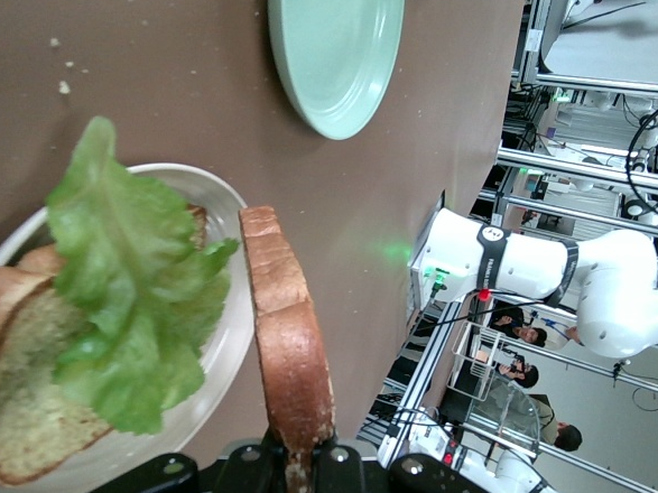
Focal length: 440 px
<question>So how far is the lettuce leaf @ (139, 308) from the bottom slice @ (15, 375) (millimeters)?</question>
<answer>Around 53 mm</answer>
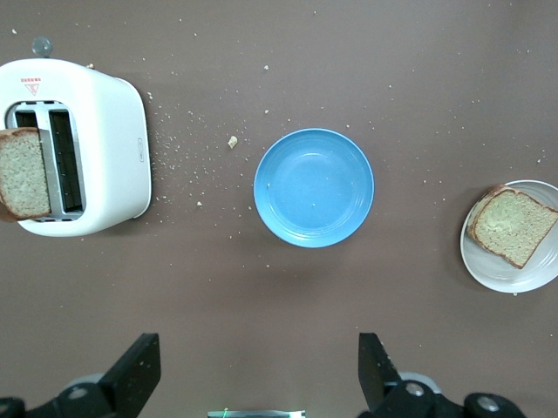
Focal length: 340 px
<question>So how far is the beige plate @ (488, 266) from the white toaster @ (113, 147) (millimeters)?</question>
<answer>Around 632 mm</answer>
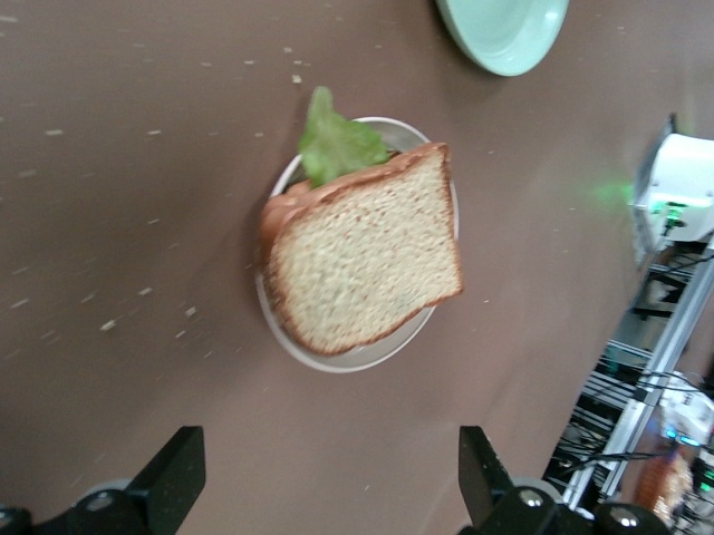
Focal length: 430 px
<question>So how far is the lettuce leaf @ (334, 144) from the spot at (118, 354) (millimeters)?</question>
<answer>Around 191 mm</answer>
